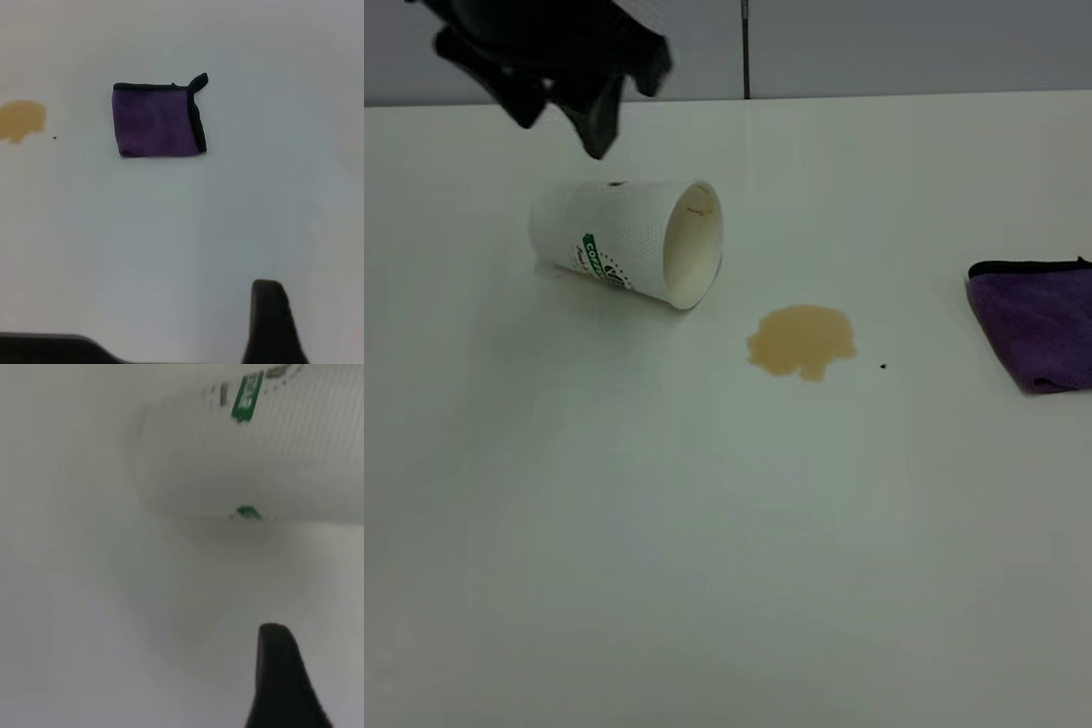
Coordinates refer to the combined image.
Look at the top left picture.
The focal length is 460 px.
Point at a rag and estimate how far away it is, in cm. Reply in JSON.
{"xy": [157, 122], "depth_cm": 59.6}
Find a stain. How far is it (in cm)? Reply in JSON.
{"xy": [15, 122], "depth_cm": 60.5}
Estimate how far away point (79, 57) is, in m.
0.67
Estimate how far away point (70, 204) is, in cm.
54.2
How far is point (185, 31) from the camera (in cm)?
70.3
